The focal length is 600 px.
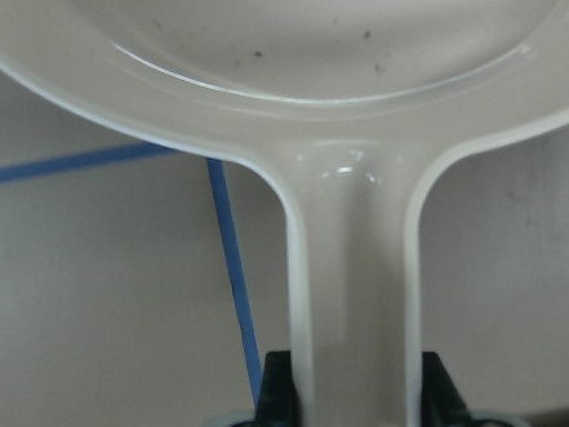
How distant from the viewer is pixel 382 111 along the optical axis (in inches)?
7.01

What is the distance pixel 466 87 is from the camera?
185 mm

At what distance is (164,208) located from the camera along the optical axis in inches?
16.15

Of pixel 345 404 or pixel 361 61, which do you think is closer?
pixel 345 404

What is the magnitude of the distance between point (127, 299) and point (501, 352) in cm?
26.0

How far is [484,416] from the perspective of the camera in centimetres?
11.2

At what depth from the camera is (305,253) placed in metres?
0.14

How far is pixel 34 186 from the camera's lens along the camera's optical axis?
41.6 centimetres

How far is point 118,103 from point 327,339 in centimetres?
7.7

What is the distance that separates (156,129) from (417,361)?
0.08 meters

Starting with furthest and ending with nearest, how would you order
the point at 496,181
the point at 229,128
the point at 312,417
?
the point at 496,181 → the point at 229,128 → the point at 312,417

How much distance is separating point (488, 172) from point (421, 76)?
0.21 meters

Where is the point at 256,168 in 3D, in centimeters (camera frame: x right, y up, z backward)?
(-0.7, 1.1, -14.7)

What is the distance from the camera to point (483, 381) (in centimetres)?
40.7

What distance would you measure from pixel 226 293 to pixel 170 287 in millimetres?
39

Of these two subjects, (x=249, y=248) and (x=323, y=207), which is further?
(x=249, y=248)

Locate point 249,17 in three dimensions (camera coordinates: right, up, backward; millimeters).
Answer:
(-11, 64, -200)

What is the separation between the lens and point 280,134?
6.06 inches

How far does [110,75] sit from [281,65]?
5.5cm

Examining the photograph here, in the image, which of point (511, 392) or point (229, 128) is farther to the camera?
point (511, 392)

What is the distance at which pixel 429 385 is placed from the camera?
0.434ft

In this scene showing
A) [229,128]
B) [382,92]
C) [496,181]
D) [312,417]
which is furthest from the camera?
[496,181]

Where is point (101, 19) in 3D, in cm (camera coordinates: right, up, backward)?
(-5.6, 6.0, -19.2)
